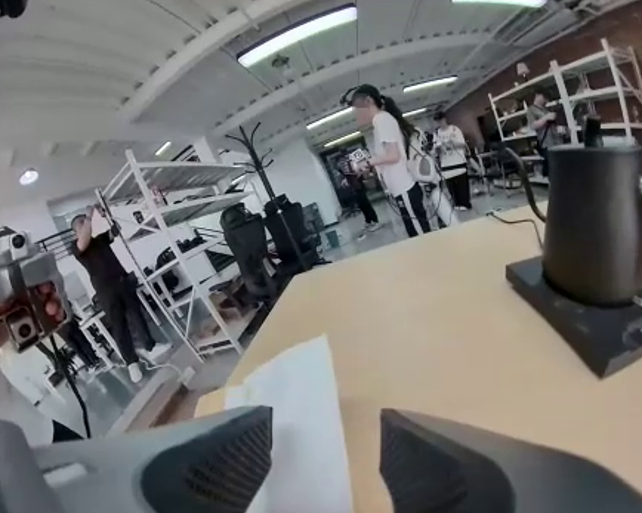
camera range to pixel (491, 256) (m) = 0.357
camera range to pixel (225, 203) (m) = 2.875
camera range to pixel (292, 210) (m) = 2.317
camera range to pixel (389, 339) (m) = 0.269
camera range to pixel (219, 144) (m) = 3.825
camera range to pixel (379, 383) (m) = 0.207
